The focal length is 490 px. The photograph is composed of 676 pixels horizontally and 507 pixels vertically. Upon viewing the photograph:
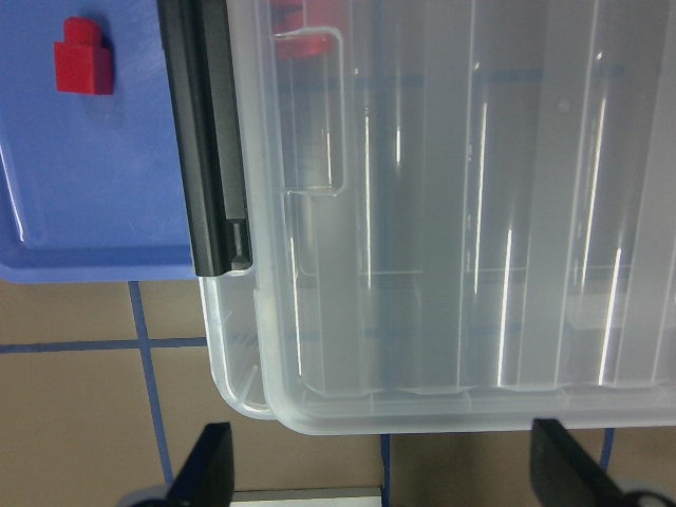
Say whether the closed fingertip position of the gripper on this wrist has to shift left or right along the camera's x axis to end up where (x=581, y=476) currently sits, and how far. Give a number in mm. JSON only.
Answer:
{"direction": "right", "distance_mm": 43}

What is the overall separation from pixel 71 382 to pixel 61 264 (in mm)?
139

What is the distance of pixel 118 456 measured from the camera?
0.52 m

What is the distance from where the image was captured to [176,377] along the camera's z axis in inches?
19.43

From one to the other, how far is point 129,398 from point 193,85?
0.38 metres

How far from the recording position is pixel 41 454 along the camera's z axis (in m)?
0.52

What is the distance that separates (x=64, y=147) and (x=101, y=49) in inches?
3.66

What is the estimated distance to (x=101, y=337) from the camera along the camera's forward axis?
0.48m

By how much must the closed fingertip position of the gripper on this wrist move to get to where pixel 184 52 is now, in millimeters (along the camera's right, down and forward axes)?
(-88, -156, 77)

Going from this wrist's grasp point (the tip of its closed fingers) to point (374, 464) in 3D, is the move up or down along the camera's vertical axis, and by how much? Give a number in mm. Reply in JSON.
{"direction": "down", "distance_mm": 167}

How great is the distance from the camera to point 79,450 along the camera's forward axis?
52.1 cm

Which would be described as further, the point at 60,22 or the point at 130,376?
the point at 130,376

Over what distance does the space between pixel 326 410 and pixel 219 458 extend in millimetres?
177

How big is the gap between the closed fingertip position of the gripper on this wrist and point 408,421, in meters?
0.15

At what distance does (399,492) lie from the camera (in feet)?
1.76

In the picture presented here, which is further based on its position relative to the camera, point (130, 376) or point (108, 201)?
point (130, 376)

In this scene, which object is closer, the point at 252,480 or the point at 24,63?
the point at 24,63

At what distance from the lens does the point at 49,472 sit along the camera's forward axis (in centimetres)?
53.1

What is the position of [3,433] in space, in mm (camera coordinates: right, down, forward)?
(-357, 189, 515)

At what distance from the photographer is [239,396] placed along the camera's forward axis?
29.8 centimetres

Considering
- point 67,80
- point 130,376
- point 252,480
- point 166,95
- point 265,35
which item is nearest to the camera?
point 265,35

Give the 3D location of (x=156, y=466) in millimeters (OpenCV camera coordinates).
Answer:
(-198, 227, 527)

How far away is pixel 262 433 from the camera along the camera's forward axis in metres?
0.51

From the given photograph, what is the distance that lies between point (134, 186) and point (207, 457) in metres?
0.36

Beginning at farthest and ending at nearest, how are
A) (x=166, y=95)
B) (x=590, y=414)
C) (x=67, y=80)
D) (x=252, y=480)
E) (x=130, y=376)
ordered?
(x=252, y=480) → (x=130, y=376) → (x=166, y=95) → (x=67, y=80) → (x=590, y=414)

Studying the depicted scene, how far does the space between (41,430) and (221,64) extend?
0.46 metres

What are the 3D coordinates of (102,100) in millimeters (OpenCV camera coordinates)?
(-199, -130, 410)
